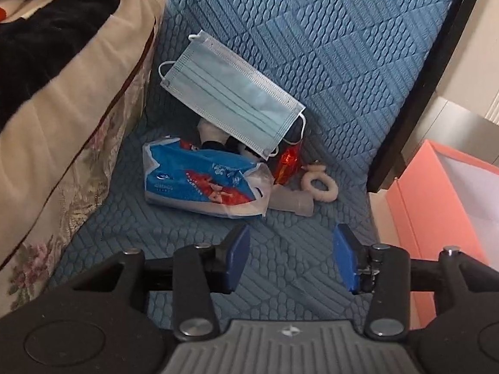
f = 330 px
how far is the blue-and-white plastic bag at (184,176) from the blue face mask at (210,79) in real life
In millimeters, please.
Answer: 149mm
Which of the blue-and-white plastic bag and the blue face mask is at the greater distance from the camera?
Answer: the blue face mask
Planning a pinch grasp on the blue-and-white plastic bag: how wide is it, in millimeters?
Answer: 72mm
